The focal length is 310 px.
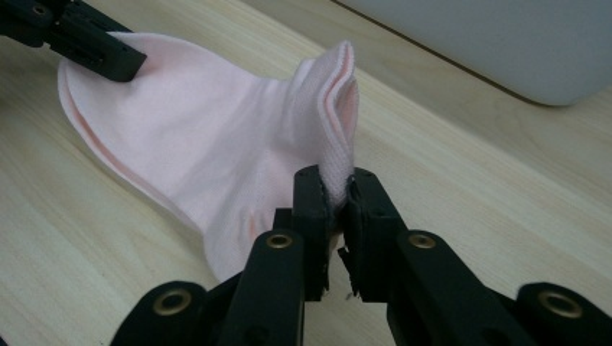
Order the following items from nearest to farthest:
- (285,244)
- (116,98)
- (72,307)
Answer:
(285,244), (72,307), (116,98)

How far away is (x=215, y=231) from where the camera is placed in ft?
0.463

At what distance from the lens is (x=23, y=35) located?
0.148 metres

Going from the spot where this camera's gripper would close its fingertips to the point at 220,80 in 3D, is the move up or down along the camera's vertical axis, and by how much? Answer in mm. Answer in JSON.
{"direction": "up", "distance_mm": 62}

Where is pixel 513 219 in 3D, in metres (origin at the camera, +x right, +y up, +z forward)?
(0.109, -0.025, 0.164)

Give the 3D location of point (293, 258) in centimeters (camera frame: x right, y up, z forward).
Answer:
(-0.2, -1.8, 6.5)

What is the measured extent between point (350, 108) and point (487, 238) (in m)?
0.109

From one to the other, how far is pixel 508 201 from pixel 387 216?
0.131 m

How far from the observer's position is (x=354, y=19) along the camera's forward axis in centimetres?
22.4

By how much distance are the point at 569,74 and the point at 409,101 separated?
8.1 centimetres

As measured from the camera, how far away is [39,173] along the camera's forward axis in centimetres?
17.2

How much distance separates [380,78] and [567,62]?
9.6 centimetres

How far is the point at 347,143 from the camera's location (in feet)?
0.318

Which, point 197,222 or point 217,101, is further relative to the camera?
point 217,101

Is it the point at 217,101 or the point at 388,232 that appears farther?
the point at 217,101

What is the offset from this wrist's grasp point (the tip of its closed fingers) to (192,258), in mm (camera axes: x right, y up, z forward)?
(-64, -36, 41)

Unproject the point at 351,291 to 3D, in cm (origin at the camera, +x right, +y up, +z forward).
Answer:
(2.2, -5.7, 14.8)

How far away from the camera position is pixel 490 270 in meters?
0.153

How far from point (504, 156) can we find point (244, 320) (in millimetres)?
182

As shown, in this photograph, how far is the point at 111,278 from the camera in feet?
0.491

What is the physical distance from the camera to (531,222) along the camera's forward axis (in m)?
0.163

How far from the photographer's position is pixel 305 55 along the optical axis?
0.209 m

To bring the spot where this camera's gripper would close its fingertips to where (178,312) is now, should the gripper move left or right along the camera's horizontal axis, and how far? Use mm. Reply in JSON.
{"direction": "left", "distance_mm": 31}

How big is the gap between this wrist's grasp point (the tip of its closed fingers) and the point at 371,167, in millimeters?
70

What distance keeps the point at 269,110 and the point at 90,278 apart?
4.78 inches

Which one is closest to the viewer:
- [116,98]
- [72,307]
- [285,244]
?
[285,244]

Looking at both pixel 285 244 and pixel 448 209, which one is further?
pixel 448 209
